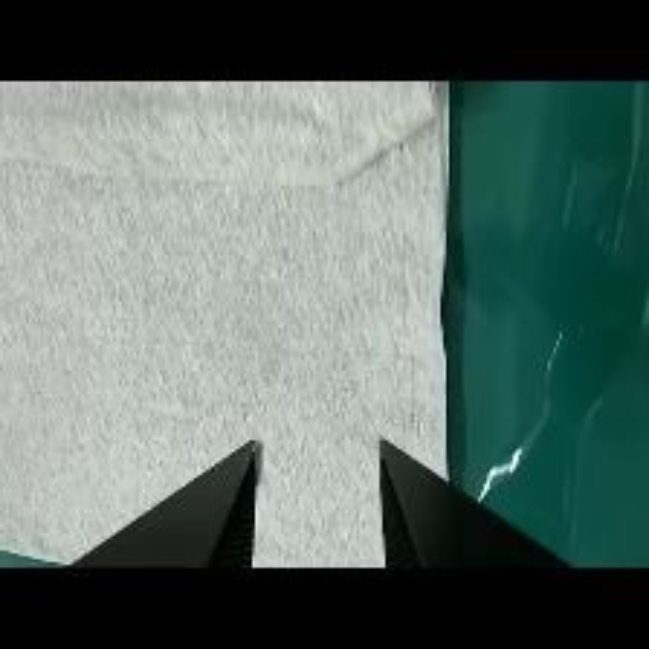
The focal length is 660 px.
nearer to lens (the spot at pixel (73, 163) / the spot at pixel (598, 221)): The spot at pixel (598, 221).
the spot at pixel (50, 537)/the spot at pixel (540, 375) farther from lens: The spot at pixel (50, 537).
Euclidean the spot at pixel (50, 537)–the spot at pixel (325, 407): 18.2 centimetres.
the spot at pixel (317, 404) camera range: 27.6 centimetres.
distance from camera to the spot at pixel (325, 407): 27.5 centimetres.
dist the spot at pixel (317, 404) to the spot at pixel (299, 215): 7.7 centimetres.
the spot at pixel (299, 215) z distance from camera: 25.2 centimetres.
